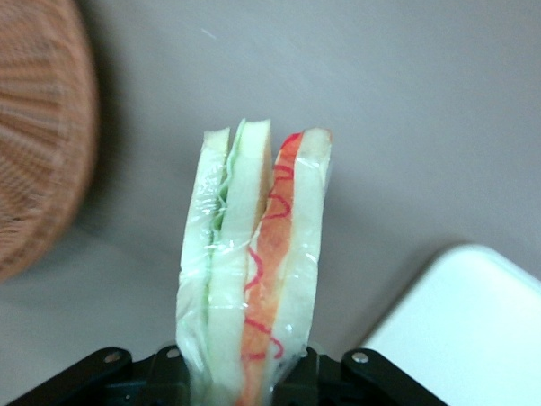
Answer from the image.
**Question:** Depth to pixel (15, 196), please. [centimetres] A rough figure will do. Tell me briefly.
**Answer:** Around 28 centimetres.

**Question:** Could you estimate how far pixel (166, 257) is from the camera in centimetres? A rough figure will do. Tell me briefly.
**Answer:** Estimated at 30 centimetres.

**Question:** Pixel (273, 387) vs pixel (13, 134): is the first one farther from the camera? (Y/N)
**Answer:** N

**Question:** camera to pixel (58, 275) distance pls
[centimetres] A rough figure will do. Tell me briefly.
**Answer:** Around 31 centimetres.

